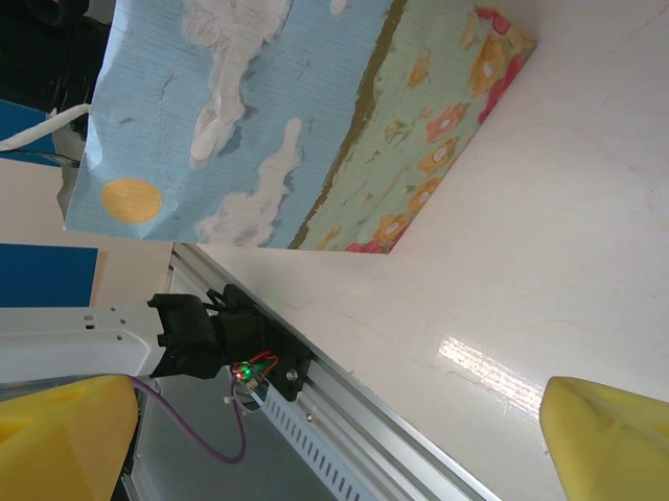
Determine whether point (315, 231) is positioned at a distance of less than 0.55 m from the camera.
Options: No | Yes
Yes
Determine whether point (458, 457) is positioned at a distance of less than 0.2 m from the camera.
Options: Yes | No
No
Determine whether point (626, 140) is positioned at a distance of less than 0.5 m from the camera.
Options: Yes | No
Yes
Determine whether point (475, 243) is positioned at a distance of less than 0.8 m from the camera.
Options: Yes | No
Yes
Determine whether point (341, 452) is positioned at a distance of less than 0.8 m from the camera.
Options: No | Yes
Yes
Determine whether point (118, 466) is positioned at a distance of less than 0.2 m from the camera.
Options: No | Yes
Yes
